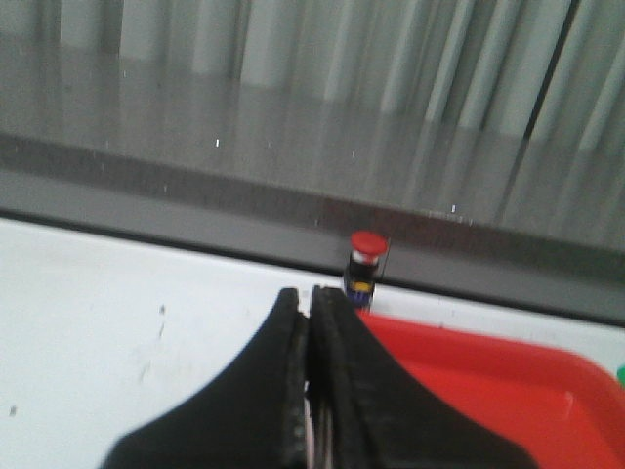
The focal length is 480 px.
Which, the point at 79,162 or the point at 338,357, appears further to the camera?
the point at 79,162

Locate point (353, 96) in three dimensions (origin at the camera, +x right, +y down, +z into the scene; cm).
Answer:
(9.7, -28.4, 117.0)

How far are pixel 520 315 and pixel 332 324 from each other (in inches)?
20.97

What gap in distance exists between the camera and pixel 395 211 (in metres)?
0.529

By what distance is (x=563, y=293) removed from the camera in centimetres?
55.8

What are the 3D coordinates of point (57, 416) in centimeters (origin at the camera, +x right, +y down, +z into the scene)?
(-16.8, 13.3, 31.6)

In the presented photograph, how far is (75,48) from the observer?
111.1 cm

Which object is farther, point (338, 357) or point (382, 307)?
point (382, 307)

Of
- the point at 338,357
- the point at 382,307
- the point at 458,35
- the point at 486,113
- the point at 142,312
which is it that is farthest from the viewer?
the point at 486,113

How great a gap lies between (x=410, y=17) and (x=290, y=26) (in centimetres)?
27.1

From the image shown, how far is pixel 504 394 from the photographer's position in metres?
0.421

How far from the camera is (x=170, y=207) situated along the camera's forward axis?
53.8 cm

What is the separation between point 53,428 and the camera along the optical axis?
12.08 inches

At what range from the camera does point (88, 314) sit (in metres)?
0.416

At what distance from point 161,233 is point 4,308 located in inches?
7.07

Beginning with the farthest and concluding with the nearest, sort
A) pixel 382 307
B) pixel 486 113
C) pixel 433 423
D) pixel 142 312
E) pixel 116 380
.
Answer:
pixel 486 113 → pixel 382 307 → pixel 142 312 → pixel 116 380 → pixel 433 423

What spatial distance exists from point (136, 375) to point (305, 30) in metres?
0.948

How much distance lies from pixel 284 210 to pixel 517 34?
876mm

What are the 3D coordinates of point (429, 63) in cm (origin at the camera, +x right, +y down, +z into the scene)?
(27.5, -35.5, 114.1)

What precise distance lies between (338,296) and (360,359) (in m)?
0.031

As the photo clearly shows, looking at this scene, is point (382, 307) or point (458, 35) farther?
point (458, 35)

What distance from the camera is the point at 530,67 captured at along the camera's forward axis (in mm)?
1117

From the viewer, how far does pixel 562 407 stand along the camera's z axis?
41.8 cm
